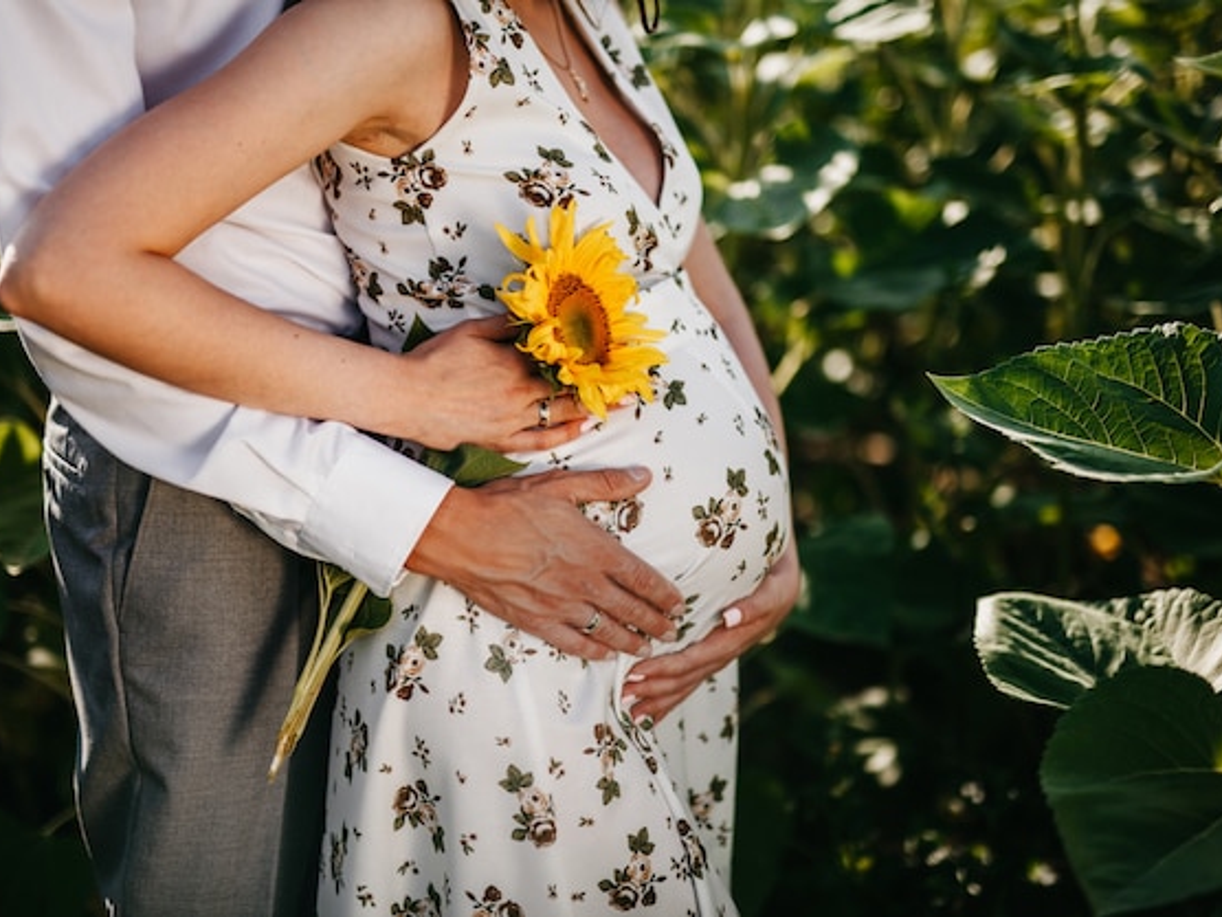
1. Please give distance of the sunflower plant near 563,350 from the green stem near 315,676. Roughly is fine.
They're about 0.3 m apart.
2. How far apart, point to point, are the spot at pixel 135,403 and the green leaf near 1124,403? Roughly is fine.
Looks like 0.6 m.
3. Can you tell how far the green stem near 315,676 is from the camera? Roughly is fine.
Depth: 1.4 m.
